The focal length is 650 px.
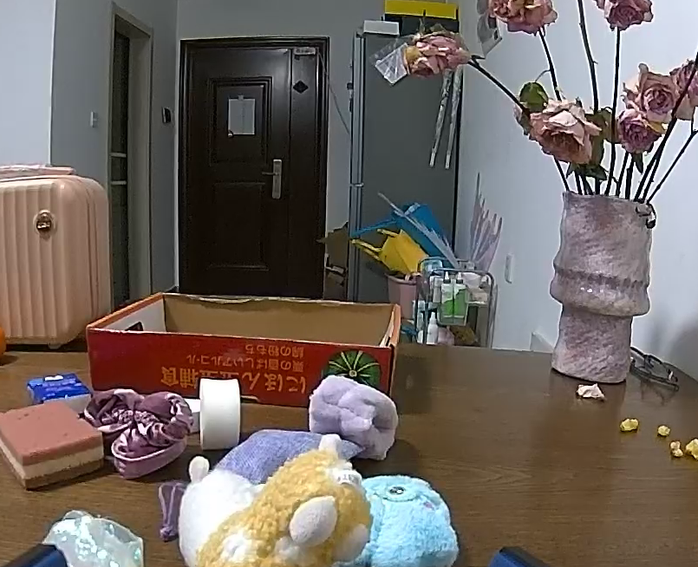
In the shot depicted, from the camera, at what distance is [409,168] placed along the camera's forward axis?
3.37 metres

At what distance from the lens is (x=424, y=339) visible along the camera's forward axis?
248.4cm

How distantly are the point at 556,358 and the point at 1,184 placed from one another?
0.79m

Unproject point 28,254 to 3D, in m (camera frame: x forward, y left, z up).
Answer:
(0.791, 0.425, 0.052)

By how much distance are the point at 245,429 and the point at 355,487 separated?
310 millimetres

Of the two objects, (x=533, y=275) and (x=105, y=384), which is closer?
(x=105, y=384)

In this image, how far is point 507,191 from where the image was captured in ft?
7.41

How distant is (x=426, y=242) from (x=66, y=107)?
191.7 centimetres

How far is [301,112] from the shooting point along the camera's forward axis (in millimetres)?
5044

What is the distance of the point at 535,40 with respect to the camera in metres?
1.88

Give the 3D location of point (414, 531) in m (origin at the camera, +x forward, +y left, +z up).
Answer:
(0.357, -0.041, -0.144)

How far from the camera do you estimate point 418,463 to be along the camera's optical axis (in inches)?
20.92

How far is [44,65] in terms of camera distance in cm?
279.2

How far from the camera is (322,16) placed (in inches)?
191.90

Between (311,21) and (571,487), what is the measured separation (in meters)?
4.97

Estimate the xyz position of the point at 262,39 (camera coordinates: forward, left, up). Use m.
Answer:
(4.907, 0.644, 1.983)

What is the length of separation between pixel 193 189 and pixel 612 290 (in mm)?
4707

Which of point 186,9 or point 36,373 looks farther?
point 186,9

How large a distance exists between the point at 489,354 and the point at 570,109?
1.280 ft

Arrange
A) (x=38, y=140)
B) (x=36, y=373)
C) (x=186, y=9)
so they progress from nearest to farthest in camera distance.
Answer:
(x=36, y=373)
(x=38, y=140)
(x=186, y=9)

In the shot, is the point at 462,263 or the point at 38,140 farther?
the point at 38,140

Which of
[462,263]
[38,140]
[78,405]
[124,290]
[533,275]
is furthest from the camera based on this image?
[124,290]

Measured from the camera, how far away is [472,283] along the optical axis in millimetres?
2362
